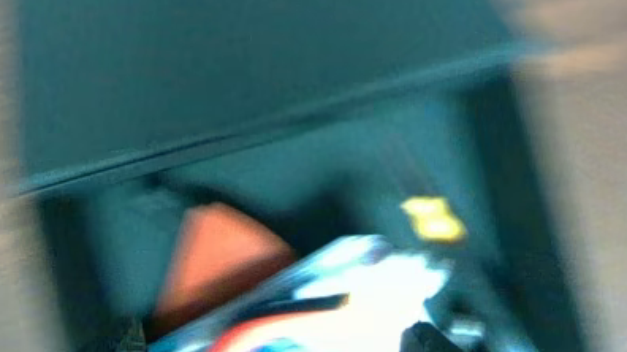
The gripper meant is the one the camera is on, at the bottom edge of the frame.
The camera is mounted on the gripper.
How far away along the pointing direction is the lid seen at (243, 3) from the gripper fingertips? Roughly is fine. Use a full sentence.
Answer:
The lid seen at (243, 3) lies ahead of the gripper tips, along the gripper axis, by 14 centimeters.
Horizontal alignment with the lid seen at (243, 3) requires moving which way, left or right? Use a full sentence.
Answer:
Compared with the jaws, the lid seen at (243, 3) is off to the left.
